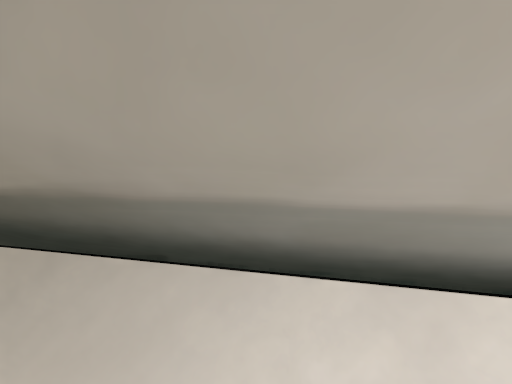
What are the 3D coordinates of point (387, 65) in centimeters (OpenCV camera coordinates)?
(8.1, -7.8, 12.7)

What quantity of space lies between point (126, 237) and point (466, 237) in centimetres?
84.7

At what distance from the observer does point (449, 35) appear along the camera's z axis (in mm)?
111

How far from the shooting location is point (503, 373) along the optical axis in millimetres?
214

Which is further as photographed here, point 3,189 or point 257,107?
point 3,189

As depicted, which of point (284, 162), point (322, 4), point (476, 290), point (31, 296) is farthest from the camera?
point (476, 290)

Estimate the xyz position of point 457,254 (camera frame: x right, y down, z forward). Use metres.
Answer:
(0.434, 0.135, 0.446)

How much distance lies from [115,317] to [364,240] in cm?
45.2

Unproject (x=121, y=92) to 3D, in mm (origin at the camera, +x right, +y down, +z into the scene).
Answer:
(-109, -80, 167)

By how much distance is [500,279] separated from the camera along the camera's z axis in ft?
2.011

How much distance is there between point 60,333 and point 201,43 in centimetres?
41.0

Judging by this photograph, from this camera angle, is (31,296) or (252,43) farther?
(31,296)

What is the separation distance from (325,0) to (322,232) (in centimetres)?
37.2

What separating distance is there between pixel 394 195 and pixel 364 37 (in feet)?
0.674

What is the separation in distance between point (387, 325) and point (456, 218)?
0.611 feet

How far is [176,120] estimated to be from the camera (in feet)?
0.615

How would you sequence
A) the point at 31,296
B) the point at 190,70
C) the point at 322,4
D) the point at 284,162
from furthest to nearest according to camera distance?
the point at 31,296 → the point at 284,162 → the point at 190,70 → the point at 322,4

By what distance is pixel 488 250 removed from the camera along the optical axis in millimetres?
402

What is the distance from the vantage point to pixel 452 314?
24.2 centimetres

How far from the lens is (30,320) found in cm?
30.3

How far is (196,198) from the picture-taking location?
0.336 metres

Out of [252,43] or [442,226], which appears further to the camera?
[442,226]

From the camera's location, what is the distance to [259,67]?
0.449ft
